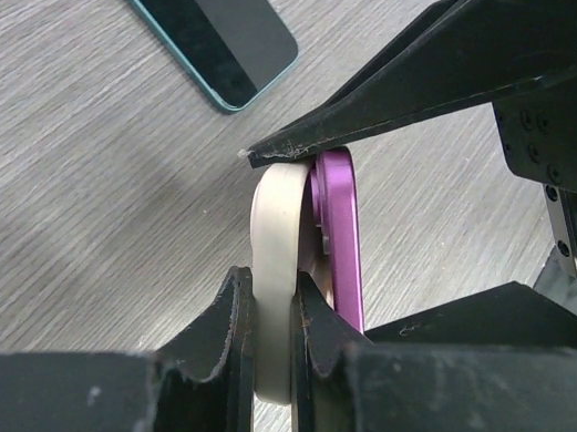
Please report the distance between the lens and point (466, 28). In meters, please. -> about 0.080 meters
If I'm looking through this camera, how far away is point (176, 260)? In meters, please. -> about 0.229 meters
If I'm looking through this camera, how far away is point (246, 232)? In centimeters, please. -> about 25.1 centimeters
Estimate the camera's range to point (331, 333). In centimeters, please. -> about 8.8 centimeters
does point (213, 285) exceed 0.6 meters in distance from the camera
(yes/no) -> no
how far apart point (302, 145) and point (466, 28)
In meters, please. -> about 0.048 meters
